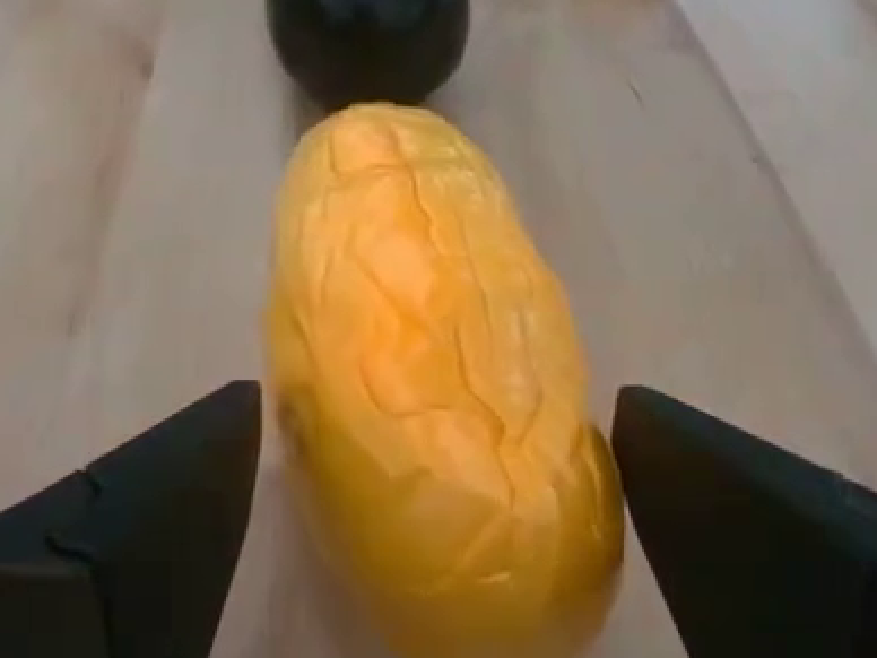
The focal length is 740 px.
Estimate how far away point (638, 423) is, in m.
0.098
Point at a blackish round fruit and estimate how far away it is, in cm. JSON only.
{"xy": [369, 5], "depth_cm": 19.0}
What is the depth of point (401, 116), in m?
0.130
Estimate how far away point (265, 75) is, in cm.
23.2
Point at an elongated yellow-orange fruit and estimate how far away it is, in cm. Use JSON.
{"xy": [435, 394], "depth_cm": 9.6}
